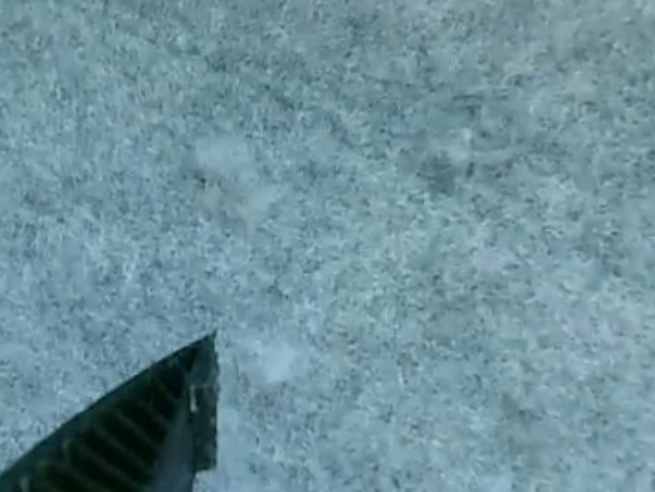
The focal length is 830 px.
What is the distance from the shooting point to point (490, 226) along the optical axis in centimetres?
17.8

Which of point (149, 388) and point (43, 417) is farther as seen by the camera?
point (43, 417)

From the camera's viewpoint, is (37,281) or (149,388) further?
(37,281)

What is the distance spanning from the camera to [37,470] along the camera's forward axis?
0.316 ft

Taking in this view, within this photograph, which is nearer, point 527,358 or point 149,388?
point 149,388

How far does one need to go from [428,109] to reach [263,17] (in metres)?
0.042

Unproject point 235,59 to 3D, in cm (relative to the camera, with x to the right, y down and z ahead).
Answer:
(-2.0, -4.1, 18.4)

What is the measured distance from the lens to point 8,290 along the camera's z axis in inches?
7.30

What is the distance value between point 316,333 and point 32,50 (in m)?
0.093

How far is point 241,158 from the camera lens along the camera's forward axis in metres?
0.182

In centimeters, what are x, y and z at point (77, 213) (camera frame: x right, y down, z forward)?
(-5.7, -0.7, 18.5)

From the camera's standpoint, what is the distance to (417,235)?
17.9 centimetres

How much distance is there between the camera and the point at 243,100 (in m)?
0.183

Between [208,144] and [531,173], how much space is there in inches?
2.74

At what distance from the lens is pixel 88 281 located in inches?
7.24

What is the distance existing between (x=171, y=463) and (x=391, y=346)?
0.253ft

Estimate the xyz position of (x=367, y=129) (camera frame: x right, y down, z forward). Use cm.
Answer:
(0.9, -2.5, 18.1)

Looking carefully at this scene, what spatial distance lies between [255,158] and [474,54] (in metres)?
0.052

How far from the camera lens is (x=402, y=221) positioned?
0.179m

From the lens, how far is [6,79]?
18.9 centimetres

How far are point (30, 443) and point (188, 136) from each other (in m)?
0.078
